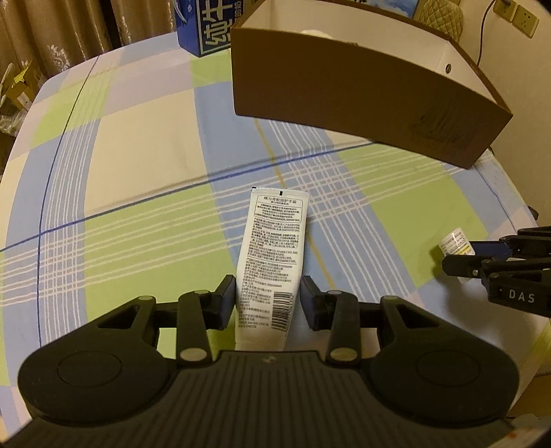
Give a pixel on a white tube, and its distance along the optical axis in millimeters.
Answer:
(272, 255), 162 millimeters

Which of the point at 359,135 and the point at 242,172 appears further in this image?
the point at 359,135

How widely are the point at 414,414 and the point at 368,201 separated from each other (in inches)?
9.26

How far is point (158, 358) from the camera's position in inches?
2.19

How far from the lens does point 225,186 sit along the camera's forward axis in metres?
0.25

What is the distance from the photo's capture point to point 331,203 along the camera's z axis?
0.25 m

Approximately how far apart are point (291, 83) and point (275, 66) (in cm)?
2.7

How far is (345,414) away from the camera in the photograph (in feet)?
0.13

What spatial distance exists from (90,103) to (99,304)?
328 millimetres

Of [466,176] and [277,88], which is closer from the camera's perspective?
[277,88]

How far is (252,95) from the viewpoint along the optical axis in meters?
0.27

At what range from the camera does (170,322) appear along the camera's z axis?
0.307 ft

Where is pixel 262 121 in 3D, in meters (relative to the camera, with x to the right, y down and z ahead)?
(-0.008, -0.116, 0.296)

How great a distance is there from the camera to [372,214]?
9.58 inches

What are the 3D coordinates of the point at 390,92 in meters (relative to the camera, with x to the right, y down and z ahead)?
(0.127, -0.132, 0.225)

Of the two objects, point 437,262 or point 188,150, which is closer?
point 437,262

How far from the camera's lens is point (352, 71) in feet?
0.71

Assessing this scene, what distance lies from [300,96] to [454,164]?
0.23 m
